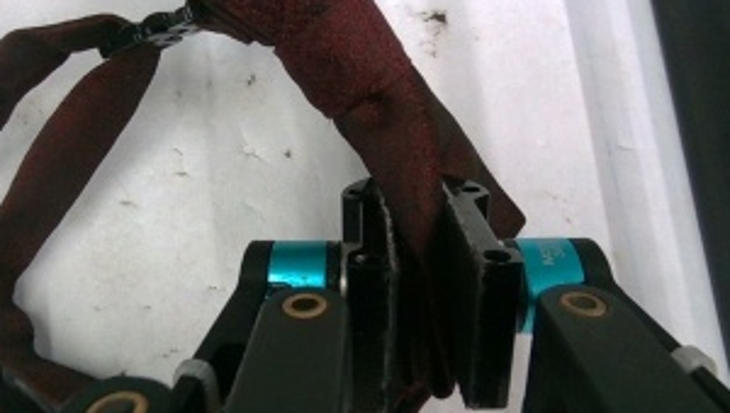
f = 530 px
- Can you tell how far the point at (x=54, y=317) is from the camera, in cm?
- Approx. 11.7 centimeters.
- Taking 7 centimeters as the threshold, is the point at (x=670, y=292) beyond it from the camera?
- Yes.
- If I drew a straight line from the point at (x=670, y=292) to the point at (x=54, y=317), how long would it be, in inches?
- Approx. 5.8 inches.
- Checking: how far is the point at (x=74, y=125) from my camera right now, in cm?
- Approx. 11.9 centimeters.
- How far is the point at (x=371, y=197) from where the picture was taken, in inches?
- Approx. 3.7 inches.
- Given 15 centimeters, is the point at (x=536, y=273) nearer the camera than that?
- Yes.
